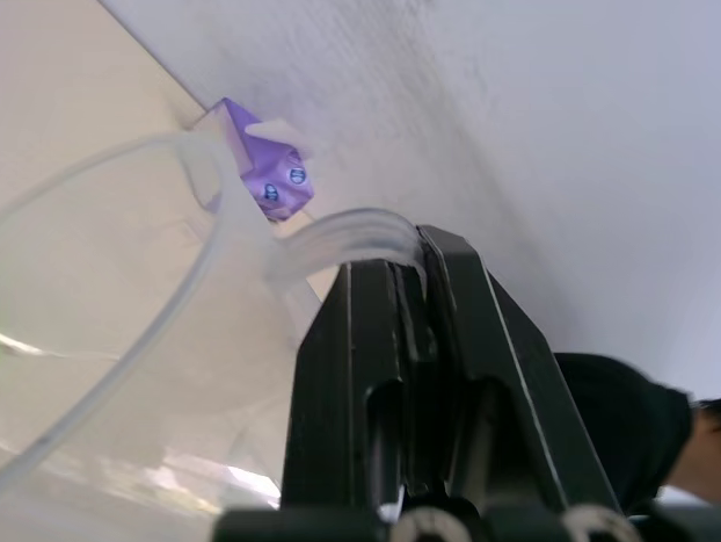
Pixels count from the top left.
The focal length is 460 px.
Is point column 509, row 204 nearer to the camera than point column 157, row 63, or the other way round? Answer in JSON.
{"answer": "point column 157, row 63"}
Estimate the distance from the camera to point column 85, row 24. In cm, please. Answer in JSON.
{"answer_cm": 47.2}
I'm wondering how far point column 157, row 63 is from point column 159, row 42. In cm, please. Answer in JSON.
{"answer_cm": 4.2}
Depth to point column 417, row 250, please. In cm, please. Answer in JSON.
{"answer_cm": 8.0}
